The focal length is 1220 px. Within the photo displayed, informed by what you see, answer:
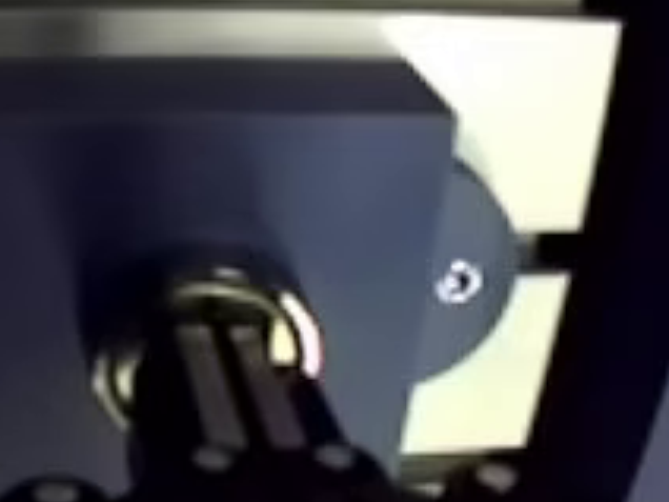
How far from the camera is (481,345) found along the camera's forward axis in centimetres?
22.2

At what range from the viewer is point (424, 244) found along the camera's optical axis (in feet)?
0.626

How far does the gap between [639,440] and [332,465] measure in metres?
0.096

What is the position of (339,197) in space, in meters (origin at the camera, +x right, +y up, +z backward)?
(0.001, 0.008, -0.183)

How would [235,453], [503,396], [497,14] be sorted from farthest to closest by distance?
[503,396] > [497,14] > [235,453]

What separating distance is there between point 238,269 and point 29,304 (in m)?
0.032

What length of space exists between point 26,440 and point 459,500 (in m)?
0.083

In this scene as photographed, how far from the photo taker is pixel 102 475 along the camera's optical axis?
19.5 cm

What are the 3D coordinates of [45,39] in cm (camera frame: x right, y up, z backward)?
(-4.5, 3.3, -18.4)

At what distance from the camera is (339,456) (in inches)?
5.59

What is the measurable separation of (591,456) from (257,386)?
0.323ft

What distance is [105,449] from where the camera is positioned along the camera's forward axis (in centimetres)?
19.3

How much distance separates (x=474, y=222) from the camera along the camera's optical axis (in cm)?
21.0

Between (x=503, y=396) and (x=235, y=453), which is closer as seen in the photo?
(x=235, y=453)

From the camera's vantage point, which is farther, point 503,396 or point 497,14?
point 503,396

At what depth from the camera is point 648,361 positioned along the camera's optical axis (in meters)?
0.214

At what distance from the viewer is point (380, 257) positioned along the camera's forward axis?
189 millimetres

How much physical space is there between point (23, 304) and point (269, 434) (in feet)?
0.164

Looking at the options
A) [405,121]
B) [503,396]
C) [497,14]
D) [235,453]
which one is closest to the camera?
[235,453]

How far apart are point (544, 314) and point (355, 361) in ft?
0.173

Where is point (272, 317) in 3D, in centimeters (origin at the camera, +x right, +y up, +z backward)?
(-0.9, -1.0, -17.9)

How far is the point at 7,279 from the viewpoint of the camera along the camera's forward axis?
0.175 meters
